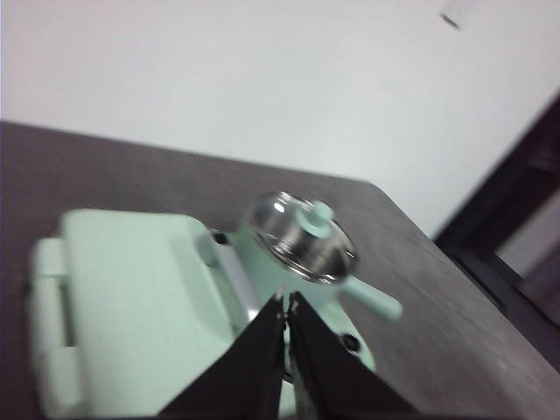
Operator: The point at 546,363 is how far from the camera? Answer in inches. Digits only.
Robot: 33.4
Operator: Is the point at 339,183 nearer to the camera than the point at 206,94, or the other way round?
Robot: point at 206,94
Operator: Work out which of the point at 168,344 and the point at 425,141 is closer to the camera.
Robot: point at 168,344
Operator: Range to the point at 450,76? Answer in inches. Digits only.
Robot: 42.6
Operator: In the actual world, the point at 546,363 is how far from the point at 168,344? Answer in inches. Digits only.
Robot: 33.4
